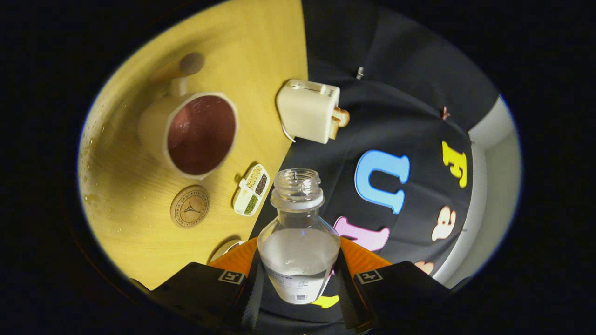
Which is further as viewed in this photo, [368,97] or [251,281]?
[368,97]

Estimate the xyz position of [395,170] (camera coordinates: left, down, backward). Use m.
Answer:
(-0.472, -0.021, -0.667)

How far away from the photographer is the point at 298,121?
41.5cm

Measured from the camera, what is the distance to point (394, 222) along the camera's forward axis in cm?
60.8

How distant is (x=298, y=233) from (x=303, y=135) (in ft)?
1.448

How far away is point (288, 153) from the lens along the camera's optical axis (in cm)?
70.9

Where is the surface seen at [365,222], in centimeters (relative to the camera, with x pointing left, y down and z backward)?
(-28.7, 25.2, -61.8)

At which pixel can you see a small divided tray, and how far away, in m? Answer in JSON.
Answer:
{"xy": [252, 190], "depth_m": 0.390}

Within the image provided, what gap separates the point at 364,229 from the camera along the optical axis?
0.610m

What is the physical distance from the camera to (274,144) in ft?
1.678

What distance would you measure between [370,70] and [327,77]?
0.960 feet

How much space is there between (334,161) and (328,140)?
123mm

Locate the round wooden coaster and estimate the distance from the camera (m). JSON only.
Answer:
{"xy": [190, 206], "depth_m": 0.205}

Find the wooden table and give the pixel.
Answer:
[140,232]

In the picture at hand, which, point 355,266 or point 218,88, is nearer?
point 355,266

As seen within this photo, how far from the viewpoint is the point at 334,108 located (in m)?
0.408

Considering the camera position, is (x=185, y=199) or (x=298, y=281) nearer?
(x=298, y=281)

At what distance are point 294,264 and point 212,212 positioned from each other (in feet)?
0.922

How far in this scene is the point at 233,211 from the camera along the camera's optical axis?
0.383 metres

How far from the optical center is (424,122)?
719 millimetres

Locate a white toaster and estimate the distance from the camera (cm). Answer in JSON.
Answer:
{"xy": [308, 110], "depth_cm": 35.8}

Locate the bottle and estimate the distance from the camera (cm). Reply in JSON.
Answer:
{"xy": [298, 242], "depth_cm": 9.0}

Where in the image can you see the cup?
(190, 133)
